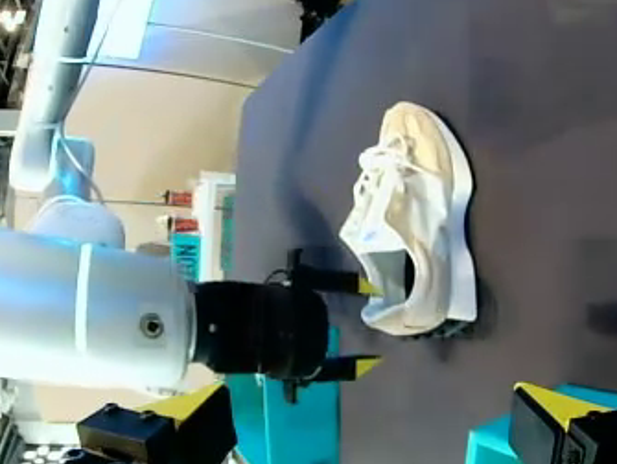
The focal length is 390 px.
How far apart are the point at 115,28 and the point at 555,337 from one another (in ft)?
7.31

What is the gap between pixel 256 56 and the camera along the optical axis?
2.43 m

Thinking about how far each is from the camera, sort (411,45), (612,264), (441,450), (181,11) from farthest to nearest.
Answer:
(181,11) → (411,45) → (441,450) → (612,264)

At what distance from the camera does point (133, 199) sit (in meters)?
2.25

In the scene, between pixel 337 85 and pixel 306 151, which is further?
pixel 306 151

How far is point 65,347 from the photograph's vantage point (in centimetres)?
19.9

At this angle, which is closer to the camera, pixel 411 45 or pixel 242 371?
pixel 242 371

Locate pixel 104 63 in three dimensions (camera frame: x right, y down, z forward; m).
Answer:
(-1.262, -0.993, 1.951)

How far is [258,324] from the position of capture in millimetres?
277

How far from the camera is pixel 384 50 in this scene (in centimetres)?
58.5

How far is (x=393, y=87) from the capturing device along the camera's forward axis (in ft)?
1.83

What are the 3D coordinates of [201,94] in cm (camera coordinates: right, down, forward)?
(-69.5, -85.5, 229.5)

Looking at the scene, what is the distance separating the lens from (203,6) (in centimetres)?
225.8

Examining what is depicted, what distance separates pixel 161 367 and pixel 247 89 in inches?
96.18

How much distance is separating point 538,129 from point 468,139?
0.10 meters

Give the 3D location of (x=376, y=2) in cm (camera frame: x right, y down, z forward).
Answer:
(10.8, -41.8, 61.3)

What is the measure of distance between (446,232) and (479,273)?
61 millimetres

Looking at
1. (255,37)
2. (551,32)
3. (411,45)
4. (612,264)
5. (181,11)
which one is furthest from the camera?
(255,37)

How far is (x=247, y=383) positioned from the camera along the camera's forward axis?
0.94 m

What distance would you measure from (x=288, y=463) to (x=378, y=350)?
0.27 metres

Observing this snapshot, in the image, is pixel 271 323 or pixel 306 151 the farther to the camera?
pixel 306 151

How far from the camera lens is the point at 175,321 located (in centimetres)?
23.8

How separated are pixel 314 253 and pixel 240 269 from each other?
0.48 metres
